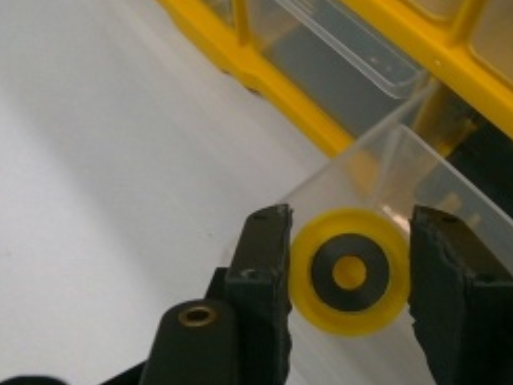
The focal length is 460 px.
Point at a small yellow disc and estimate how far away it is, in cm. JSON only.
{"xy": [352, 224], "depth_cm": 9.0}
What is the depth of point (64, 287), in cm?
23.1
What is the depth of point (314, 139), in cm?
25.8
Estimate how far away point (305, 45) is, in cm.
22.5
